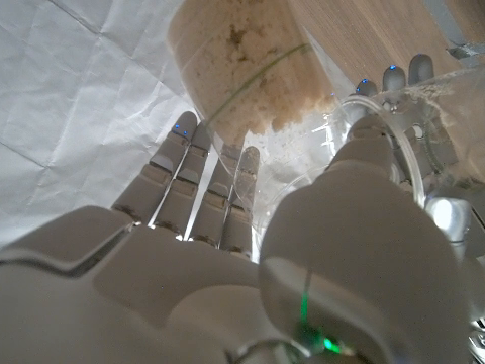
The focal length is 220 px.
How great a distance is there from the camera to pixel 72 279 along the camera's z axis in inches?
1.97

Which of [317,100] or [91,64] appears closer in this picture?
[317,100]

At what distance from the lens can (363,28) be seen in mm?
360

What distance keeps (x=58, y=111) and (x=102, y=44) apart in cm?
16.6

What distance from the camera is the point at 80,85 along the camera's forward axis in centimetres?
42.9

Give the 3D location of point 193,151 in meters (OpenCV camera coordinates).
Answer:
(-0.029, -0.016, 0.126)

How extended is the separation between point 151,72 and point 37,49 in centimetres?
21.6

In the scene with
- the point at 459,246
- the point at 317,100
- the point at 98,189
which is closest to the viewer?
the point at 317,100

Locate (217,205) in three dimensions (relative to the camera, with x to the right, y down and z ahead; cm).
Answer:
(-1.5, 1.2, 12.3)

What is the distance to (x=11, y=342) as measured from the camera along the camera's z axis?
0.038m

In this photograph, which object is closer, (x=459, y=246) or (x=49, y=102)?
(x=459, y=246)

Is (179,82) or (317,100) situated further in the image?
(179,82)

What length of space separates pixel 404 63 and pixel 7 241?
92.2cm

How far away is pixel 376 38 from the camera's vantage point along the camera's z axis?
35.8cm

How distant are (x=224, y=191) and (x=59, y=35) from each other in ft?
1.642

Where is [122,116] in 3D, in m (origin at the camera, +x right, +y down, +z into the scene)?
(-0.261, -0.131, 0.464)

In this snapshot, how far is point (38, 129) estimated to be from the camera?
1.462ft

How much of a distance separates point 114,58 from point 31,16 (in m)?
0.149

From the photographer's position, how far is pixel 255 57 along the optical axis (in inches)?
3.86

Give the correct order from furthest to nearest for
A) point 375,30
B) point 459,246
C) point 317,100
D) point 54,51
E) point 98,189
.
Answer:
1. point 98,189
2. point 54,51
3. point 375,30
4. point 459,246
5. point 317,100

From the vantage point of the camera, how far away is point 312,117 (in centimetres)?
10.6

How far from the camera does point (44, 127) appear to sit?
0.446 metres

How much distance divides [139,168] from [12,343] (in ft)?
1.648
